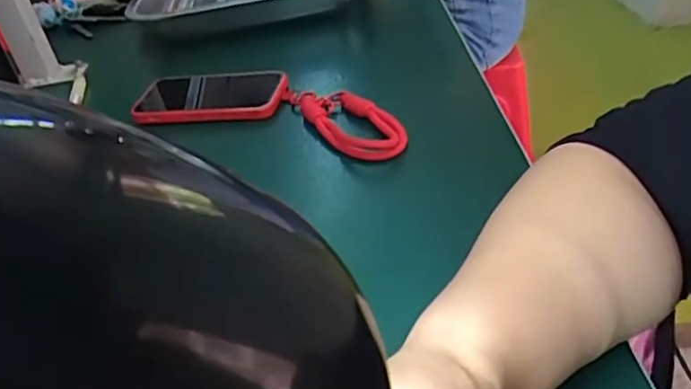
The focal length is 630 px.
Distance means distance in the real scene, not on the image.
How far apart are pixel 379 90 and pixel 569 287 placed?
0.574 meters

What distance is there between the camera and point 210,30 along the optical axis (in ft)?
2.171

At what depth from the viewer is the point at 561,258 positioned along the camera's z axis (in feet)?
0.863

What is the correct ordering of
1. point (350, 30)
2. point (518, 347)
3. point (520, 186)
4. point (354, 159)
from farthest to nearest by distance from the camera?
1. point (350, 30)
2. point (354, 159)
3. point (520, 186)
4. point (518, 347)

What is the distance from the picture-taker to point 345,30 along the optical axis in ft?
2.339

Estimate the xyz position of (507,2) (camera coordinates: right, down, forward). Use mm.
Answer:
(274, -324, 1083)

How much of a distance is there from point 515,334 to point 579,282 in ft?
0.160

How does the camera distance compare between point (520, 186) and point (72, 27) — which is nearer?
point (520, 186)

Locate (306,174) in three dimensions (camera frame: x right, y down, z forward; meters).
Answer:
(-0.028, -0.014, 0.459)

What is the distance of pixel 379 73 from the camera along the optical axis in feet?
2.577

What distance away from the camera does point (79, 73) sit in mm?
663

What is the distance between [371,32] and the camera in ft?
2.405

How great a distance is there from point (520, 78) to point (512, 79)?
0.017m

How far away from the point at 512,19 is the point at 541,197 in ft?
3.004

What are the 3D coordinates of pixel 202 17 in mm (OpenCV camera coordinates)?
(-144, -178, 643)

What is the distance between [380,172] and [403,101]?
1.243ft

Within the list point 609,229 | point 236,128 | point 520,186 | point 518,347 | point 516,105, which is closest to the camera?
point 518,347

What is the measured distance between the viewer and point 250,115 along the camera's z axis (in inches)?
21.06

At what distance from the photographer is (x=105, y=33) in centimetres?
76.8

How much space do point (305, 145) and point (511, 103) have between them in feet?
2.741

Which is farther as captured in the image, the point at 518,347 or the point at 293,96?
the point at 293,96

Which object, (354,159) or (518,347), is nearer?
(518,347)

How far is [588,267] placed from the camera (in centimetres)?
26.2
